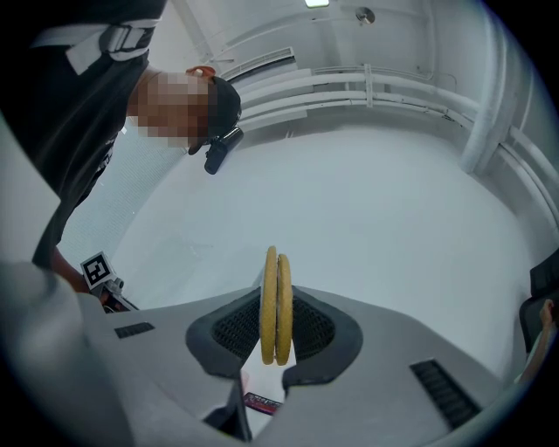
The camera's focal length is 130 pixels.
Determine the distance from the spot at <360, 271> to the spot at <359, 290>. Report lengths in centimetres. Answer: 7.3
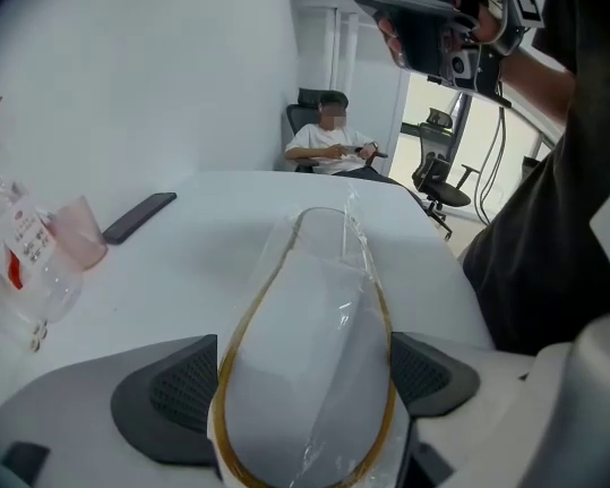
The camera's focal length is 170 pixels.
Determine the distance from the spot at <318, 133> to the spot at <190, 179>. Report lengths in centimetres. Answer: 103.6
